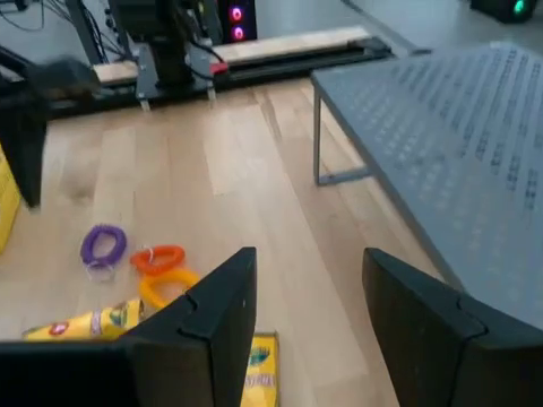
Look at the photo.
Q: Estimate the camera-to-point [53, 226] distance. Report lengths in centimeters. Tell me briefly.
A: It's about 41.8 centimetres away.
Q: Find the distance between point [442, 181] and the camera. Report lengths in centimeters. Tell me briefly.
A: Depth: 23.3 centimetres.
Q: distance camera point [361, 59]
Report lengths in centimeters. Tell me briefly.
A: It's roughly 63.6 centimetres from the lens.
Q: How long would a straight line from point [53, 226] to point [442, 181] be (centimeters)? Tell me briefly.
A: Estimated: 40.3 centimetres.
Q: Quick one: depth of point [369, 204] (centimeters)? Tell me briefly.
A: 40.9 centimetres from the camera.
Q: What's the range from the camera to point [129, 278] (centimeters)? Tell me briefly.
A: Approximately 36.0 centimetres.
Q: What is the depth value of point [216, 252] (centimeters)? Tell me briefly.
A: Approximately 37.5 centimetres.
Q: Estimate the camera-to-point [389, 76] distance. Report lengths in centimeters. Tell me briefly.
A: The depth is 33.5 centimetres.
